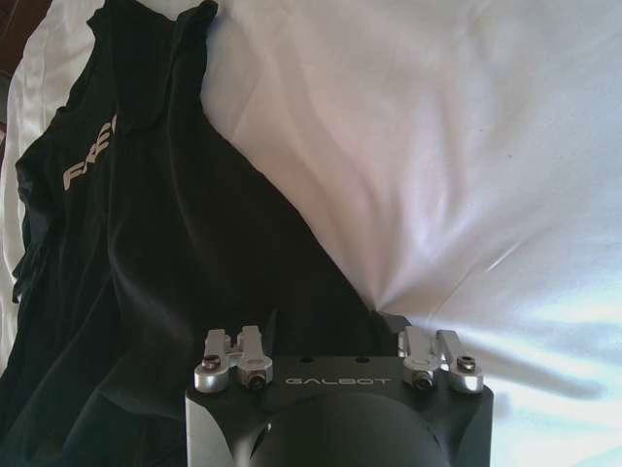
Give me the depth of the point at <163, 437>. 27.5 centimetres
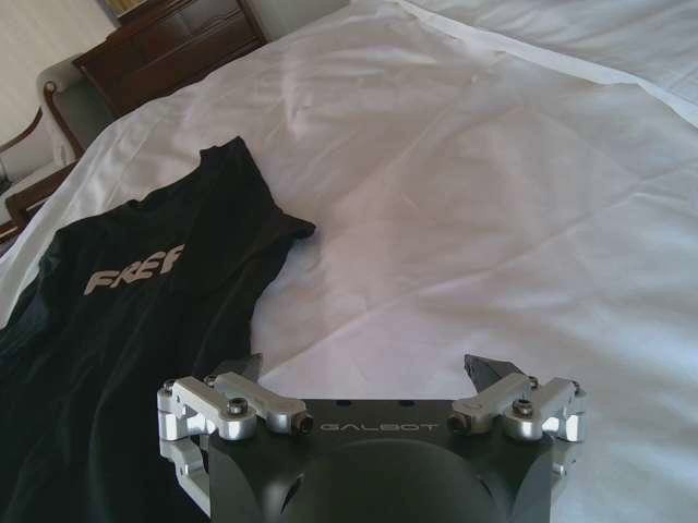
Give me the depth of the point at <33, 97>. 313.7 centimetres
